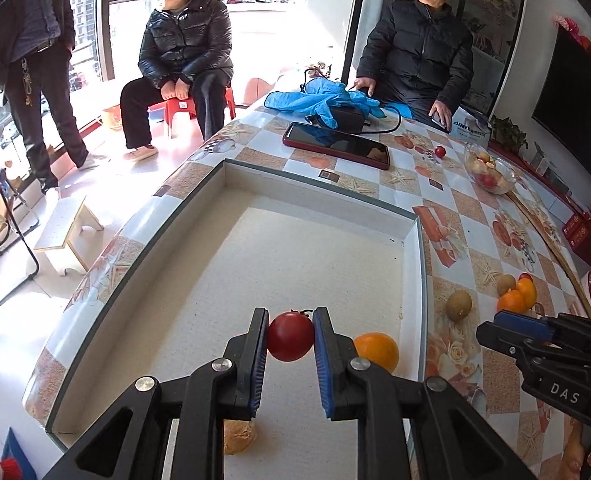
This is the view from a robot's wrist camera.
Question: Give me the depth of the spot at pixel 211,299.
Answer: Roughly 18.1 cm from the viewpoint.

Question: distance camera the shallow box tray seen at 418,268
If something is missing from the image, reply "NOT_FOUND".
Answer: Maybe 19.2 cm.

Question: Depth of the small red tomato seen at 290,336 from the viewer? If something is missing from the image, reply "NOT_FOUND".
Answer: It's 10.5 cm away.

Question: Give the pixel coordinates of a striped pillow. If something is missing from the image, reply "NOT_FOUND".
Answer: NOT_FOUND

